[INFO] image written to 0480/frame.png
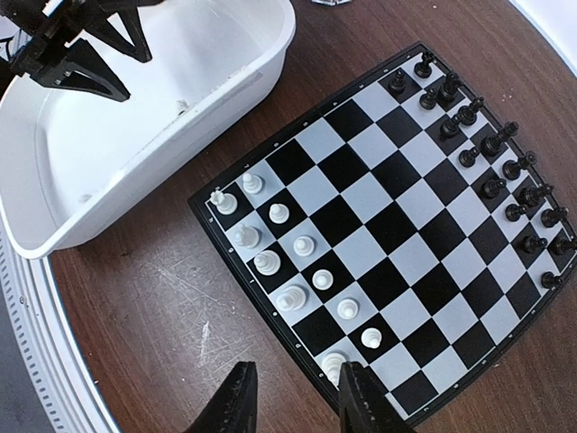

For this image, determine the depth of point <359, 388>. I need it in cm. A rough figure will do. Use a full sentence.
From where the picture was taken, point <359, 388> is about 7 cm away.
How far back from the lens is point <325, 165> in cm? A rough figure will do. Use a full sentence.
Point <325, 165> appears at a camera distance of 25 cm.
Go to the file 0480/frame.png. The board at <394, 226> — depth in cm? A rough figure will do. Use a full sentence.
Relative to the camera, the board at <394, 226> sits at a depth of 24 cm.
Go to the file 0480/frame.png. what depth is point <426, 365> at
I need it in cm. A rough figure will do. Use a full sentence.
Point <426, 365> sits 21 cm from the camera.
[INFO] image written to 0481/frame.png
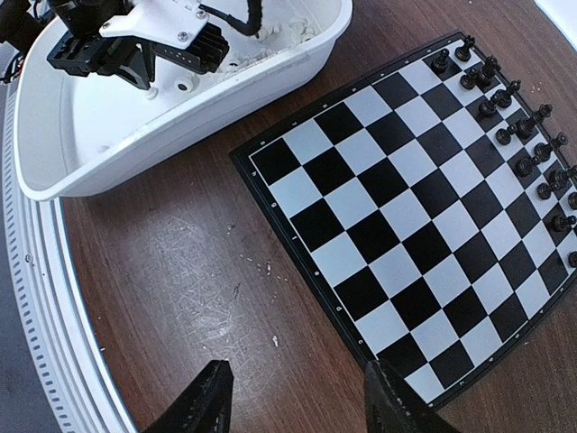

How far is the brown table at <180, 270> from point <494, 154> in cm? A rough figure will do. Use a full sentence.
The actual distance between the brown table at <180, 270> and point <494, 154> is close to 30 cm.
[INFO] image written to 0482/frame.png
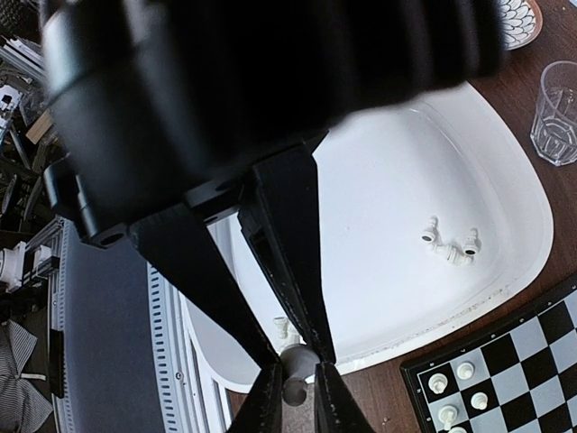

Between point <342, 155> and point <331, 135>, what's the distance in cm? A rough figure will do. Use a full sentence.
The real-world distance between point <342, 155> and point <331, 135> is approximately 3 cm.
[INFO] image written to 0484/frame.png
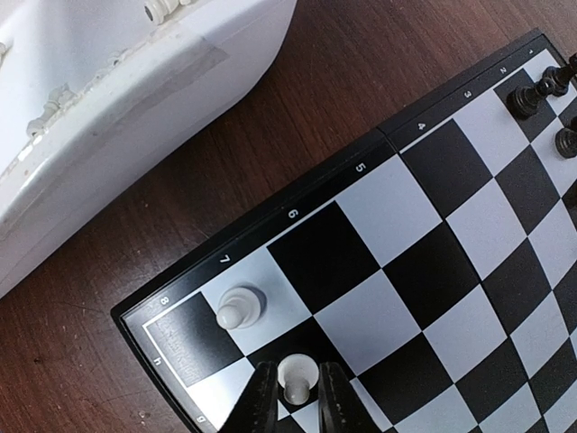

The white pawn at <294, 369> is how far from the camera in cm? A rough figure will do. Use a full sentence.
The distance from the camera to the white pawn at <294, 369> is 10 cm.
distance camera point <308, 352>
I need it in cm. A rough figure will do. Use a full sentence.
Measured from the camera, point <308, 352> is 11 cm away.
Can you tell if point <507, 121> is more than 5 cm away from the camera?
Yep.
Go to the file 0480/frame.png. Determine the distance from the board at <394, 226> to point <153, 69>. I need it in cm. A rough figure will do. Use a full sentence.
The real-world distance between the board at <394, 226> and point <153, 69> is approximately 32 cm.
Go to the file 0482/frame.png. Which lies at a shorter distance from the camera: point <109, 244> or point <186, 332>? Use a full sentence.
Between point <109, 244> and point <186, 332>, the one closer to the camera is point <109, 244>.
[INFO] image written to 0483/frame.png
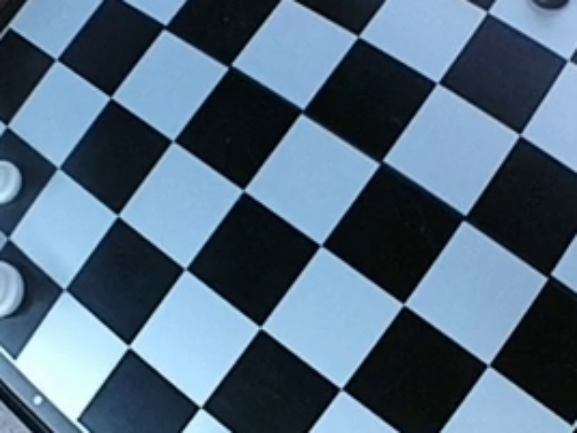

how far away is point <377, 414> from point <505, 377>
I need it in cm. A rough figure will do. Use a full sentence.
The 3D distance between point <505, 377> and point <377, 414> comes to 4 cm.
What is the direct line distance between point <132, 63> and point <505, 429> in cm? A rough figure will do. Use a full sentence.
As the crow flies, point <132, 63> to point <505, 429> is 18 cm.
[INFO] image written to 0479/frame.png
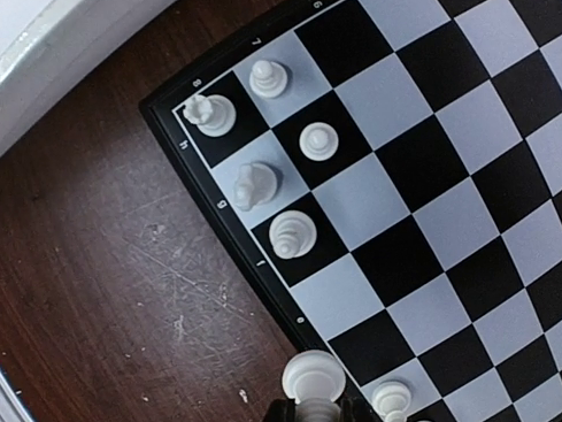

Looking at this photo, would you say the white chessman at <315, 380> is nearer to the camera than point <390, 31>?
Yep.
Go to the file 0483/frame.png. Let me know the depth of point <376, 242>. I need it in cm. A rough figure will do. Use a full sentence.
The distance between the lens and point <376, 242> is 22 cm.
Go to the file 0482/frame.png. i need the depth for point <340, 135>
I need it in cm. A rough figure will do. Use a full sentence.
Point <340, 135> appears at a camera distance of 37 cm.
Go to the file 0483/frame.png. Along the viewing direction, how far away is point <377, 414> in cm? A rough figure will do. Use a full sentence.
Point <377, 414> has a depth from the camera of 21 cm.
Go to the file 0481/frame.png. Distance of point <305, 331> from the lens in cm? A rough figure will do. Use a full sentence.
The camera is separated from point <305, 331> by 24 cm.
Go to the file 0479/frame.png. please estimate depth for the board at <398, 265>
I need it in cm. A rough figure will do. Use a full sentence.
By my estimate, the board at <398, 265> is 17 cm from the camera.
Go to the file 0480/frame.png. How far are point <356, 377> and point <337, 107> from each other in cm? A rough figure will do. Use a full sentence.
Between point <356, 377> and point <337, 107>, the distance is 23 cm.
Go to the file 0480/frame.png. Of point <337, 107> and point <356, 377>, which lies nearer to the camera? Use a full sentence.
Between point <337, 107> and point <356, 377>, the one more in the foreground is point <356, 377>.
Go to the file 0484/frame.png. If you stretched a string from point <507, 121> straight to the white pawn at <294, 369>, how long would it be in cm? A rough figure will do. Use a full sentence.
The vector from point <507, 121> to the white pawn at <294, 369> has a length of 14 cm.
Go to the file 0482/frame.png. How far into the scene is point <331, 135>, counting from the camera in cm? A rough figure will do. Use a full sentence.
The z-distance from the camera to point <331, 135> is 38 cm.
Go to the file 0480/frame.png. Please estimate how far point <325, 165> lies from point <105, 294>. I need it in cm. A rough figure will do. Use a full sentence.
The straight-line distance between point <325, 165> and point <105, 294> is 26 cm.
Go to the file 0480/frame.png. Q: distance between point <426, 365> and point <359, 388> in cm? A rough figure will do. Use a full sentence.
Going straight from point <426, 365> to point <359, 388> covers 18 cm.
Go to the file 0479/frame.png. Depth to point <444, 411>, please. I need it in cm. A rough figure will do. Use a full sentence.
The range from the camera to point <444, 411> is 17 cm.
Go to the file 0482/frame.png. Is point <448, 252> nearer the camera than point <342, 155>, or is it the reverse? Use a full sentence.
Of the two, point <448, 252> and point <342, 155>, the one nearest the camera is point <448, 252>.
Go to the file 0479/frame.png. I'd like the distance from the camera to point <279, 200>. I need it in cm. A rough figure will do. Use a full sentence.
Along the camera's viewing axis, point <279, 200> is 17 cm out.
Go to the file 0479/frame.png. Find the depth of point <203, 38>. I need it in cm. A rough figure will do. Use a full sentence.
The distance from the camera to point <203, 38> is 18 cm.
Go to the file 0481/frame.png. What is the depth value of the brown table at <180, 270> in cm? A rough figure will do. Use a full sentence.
The estimated depth of the brown table at <180, 270> from the camera is 26 cm.
